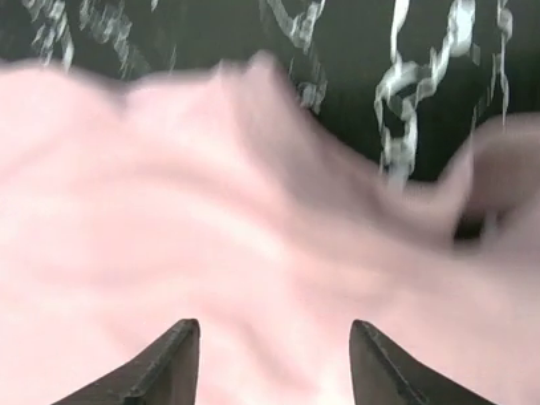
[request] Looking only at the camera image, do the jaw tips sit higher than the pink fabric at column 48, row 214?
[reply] No.
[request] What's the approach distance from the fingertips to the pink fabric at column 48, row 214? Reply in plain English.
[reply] The approach depth from the fingertips to the pink fabric at column 48, row 214 is about 15 cm.
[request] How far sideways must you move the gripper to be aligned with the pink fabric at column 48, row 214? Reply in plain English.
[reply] Measured left/right from the fingertips, the pink fabric at column 48, row 214 sits 14 cm to the left.
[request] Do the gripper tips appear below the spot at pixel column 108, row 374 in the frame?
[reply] No.
